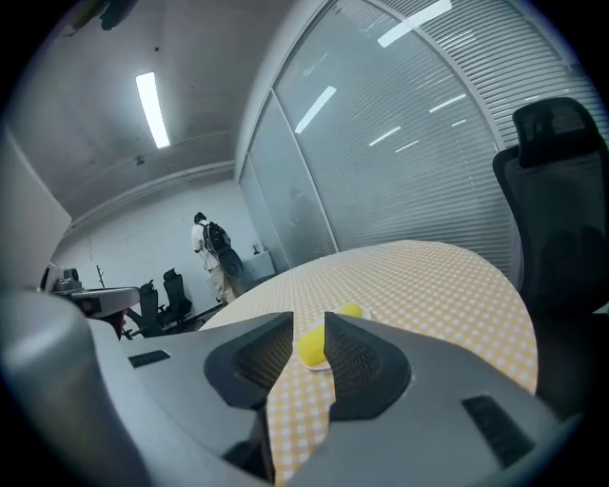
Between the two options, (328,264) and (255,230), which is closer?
(328,264)

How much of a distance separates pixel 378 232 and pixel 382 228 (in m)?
0.037

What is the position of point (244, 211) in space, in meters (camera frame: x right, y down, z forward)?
(-1.304, -0.693, 2.942)

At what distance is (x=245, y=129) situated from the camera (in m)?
1.650

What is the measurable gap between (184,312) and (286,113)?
10.223 ft

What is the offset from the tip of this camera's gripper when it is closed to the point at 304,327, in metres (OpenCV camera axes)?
(0.006, 0.152, 0.215)

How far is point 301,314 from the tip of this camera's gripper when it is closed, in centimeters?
31.4

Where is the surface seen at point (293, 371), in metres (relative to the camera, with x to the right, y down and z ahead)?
(-0.019, 0.224, 0.203)

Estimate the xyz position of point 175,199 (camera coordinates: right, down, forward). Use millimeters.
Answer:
(-2624, -905, 2287)

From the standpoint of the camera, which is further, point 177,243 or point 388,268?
point 177,243

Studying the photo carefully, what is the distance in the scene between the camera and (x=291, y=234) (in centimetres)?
166.9

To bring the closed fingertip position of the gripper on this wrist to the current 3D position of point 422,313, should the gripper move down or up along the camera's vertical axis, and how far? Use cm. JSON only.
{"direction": "down", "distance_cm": 7.7}

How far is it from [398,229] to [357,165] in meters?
0.428

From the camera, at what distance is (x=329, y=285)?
48.5cm

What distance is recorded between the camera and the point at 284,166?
1.296m

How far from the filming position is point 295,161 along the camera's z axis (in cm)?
113.3

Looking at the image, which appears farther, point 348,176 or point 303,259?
point 303,259

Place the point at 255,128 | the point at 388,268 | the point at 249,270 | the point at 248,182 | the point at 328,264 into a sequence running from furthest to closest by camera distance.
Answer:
the point at 249,270
the point at 248,182
the point at 255,128
the point at 328,264
the point at 388,268

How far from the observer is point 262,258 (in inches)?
104.63

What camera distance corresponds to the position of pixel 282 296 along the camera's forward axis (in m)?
0.551

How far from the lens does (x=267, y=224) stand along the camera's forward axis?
7.201 feet

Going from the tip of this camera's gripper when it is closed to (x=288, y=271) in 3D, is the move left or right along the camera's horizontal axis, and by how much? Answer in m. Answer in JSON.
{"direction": "left", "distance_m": 0.089}

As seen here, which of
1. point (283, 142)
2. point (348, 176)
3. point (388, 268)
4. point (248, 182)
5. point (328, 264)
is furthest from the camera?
point (248, 182)

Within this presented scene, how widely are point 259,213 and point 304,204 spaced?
4.464 ft

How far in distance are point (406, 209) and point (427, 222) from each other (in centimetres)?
11.8

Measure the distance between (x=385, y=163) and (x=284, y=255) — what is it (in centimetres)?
176.2

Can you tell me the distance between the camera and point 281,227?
184.6 centimetres
